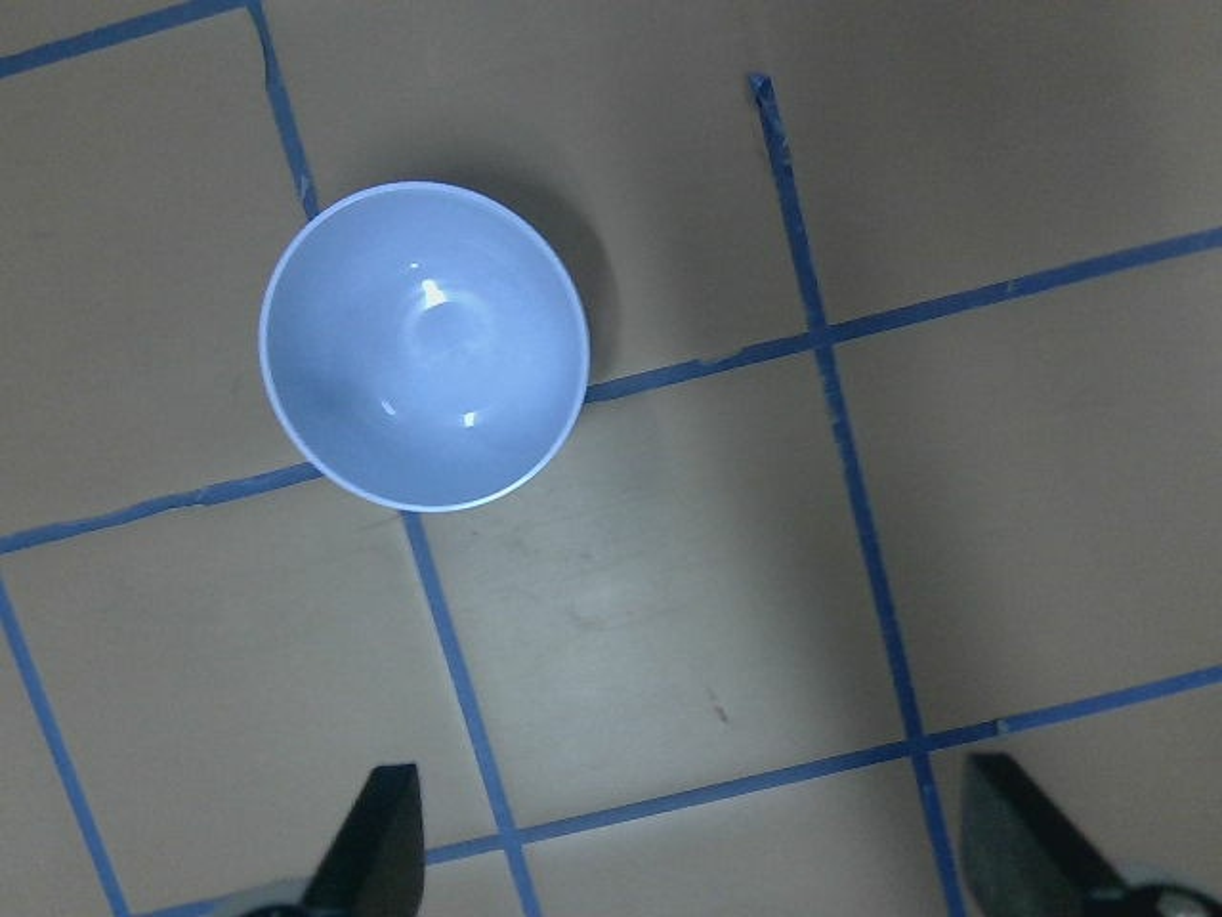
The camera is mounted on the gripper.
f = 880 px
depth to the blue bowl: 18 inches
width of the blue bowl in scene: 6 inches
